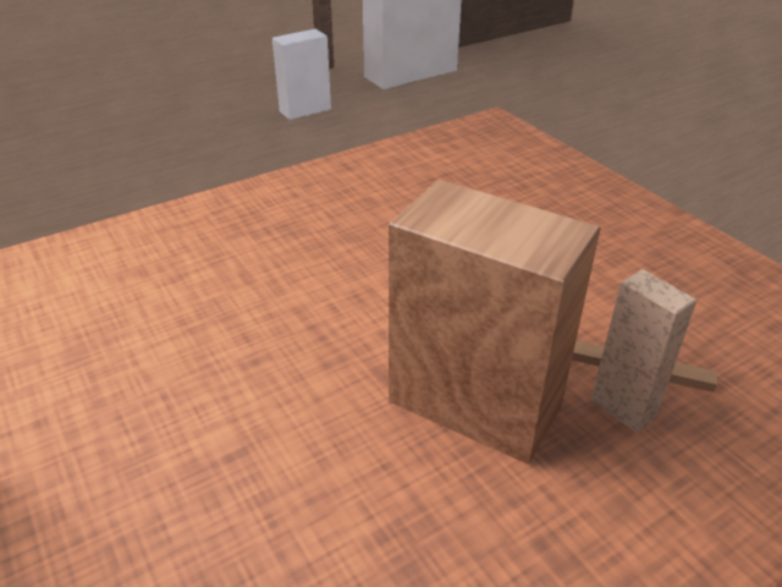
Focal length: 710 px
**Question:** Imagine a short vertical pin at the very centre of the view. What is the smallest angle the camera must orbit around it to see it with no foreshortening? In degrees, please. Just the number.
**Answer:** 39

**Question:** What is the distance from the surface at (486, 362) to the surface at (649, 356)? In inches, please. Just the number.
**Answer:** 3

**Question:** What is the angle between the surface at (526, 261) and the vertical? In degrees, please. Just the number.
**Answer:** 88

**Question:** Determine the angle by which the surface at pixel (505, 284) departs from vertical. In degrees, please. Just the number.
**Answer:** 0

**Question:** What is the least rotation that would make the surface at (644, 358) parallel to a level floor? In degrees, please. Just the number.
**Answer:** 90

